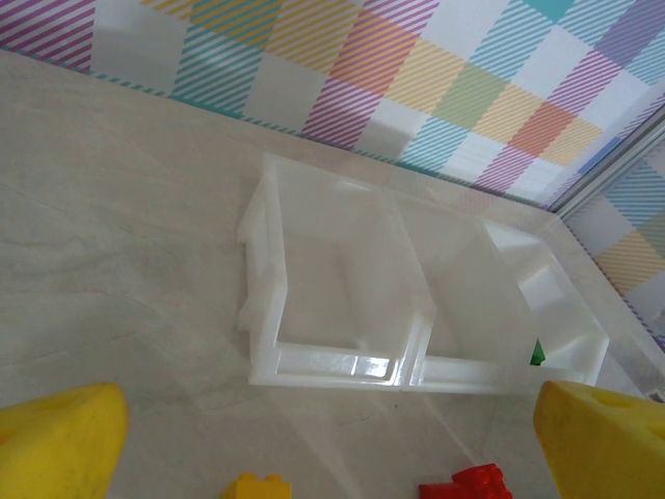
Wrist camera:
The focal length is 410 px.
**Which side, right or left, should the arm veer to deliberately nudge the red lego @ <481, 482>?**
Right

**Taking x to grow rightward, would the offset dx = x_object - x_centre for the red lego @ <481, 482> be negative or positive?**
Positive

